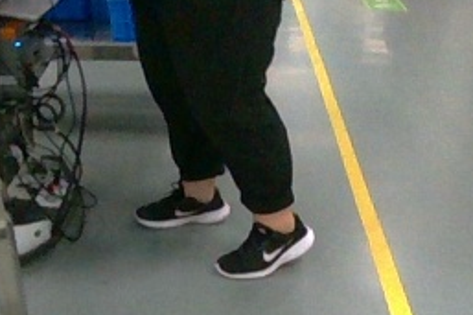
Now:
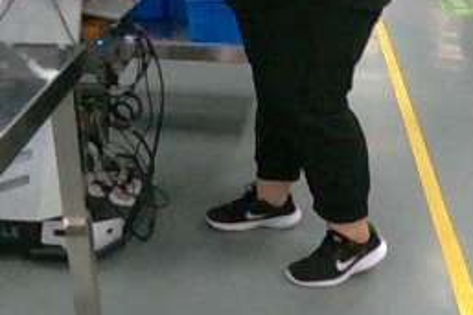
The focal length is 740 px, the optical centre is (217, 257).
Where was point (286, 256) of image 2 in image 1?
[214, 250]
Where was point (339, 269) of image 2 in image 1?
[266, 260]
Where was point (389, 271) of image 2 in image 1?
[316, 260]
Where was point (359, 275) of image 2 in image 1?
[287, 265]
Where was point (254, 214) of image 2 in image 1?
[183, 211]
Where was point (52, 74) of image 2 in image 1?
out of view
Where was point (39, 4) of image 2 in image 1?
out of view
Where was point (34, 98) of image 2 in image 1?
out of view
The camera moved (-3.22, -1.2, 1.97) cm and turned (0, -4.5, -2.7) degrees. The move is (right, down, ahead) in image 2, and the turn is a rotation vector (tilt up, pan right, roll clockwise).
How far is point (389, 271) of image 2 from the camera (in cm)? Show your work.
In image 1: (316, 260)
Lens distortion: small
With the camera's turn undone = (316, 260) rotated by (0, 4.5, 2.7) degrees = (376, 266)
Shift in x = 376 - 389 = -13 px
Pixels from centre = 376 - 217 = 159 px
Depth = (focal length * move right - pixels from centre * move ahead) / shift = (740 * (-3.22) - 159 * 1.97) / (-13) = (-2382.8 - 313.23) / (-13) = -2696.03 / (-13) = 207.4 cm
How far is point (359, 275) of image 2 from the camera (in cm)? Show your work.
In image 1: (287, 265)
Lens distortion: small
With the camera's turn undone = (287, 265) rotated by (0, 4.5, 2.7) degrees = (346, 270)
Shift in x = 346 - 359 = -13 px
Pixels from centre = 346 - 217 = 129 px
Depth = (focal length * move right - pixels from centre * move ahead) / shift = (740 * (-3.22) - 129 * 1.97) / (-13) = (-2382.8 - 254.13) / (-13) = -2636.93 / (-13) = 202.8 cm
